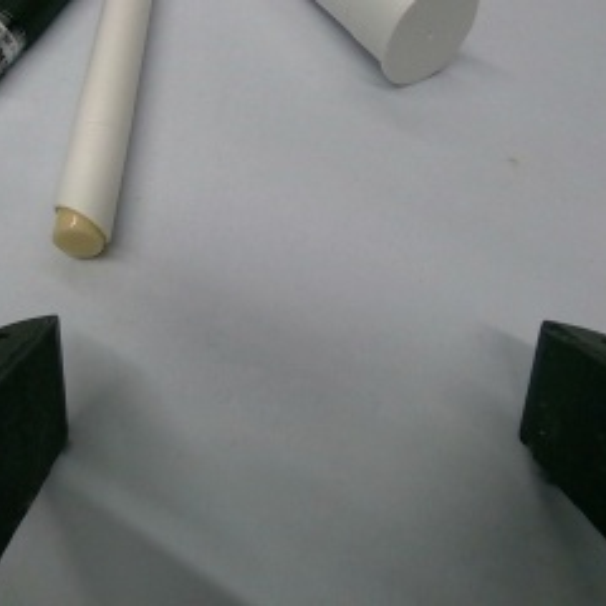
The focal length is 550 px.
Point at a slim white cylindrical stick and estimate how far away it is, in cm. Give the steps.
Location: (92, 170)
Edges: (76, 122), (130, 132)
Size in the image = √((130 - 76)² + (132 - 122)²) = 55 px
Physical size ≈ 1.2 cm
Depth = focal length · physical size / size in the image = 550 · 1.2 / 55 = 12.0 cm
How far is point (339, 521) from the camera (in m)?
0.093
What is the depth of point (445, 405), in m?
0.103
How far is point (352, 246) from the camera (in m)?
0.120
